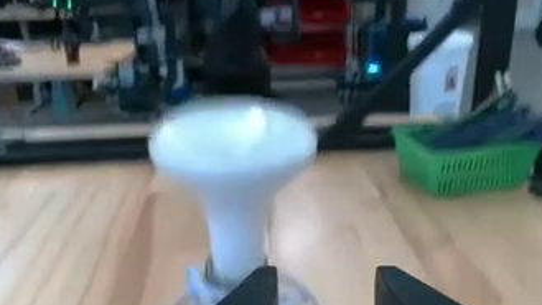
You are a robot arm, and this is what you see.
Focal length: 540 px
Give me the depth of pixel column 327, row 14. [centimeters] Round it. ~463 cm
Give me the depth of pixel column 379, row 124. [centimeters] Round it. ~86 cm
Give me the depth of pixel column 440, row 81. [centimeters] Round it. ~338 cm
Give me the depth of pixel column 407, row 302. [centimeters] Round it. ~8 cm
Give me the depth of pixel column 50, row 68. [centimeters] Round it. ~210 cm
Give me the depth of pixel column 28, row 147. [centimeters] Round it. ~81 cm
